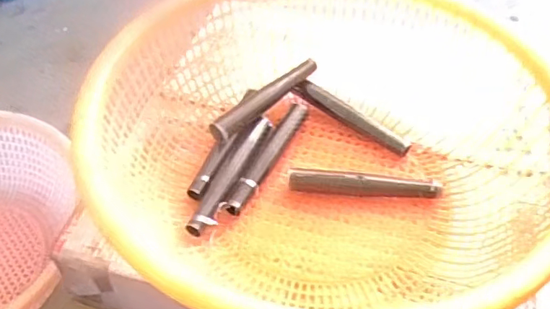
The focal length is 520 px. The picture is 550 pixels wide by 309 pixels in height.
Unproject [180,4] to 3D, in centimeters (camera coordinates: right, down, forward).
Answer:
(-9.3, -14.8, 51.3)

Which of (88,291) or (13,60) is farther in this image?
(13,60)

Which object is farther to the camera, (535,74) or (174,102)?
(174,102)

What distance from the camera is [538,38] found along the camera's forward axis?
1147mm

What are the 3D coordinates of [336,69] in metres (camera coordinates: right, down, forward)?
(0.071, -0.098, 0.599)

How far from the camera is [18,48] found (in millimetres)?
1122

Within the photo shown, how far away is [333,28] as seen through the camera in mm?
585

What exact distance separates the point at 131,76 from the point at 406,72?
288 millimetres

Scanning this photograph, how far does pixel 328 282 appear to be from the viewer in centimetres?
45.3

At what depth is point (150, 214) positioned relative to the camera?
18.08 inches

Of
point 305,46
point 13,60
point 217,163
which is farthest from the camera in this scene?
point 13,60

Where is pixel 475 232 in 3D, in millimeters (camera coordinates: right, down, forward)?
(180, 70, 466)

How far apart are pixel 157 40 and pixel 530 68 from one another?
348 mm

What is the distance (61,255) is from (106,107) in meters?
0.145

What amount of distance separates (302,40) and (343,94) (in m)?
0.078

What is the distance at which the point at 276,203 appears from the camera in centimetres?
50.6

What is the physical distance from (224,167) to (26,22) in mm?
871

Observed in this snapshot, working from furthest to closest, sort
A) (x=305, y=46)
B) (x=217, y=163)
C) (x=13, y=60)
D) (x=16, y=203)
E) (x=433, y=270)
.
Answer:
(x=13, y=60), (x=16, y=203), (x=305, y=46), (x=217, y=163), (x=433, y=270)

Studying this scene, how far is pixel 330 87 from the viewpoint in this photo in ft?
1.993

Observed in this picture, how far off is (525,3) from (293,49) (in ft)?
3.010

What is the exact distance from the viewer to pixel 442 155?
1.793ft

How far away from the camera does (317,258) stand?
468 mm

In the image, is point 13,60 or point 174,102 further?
point 13,60
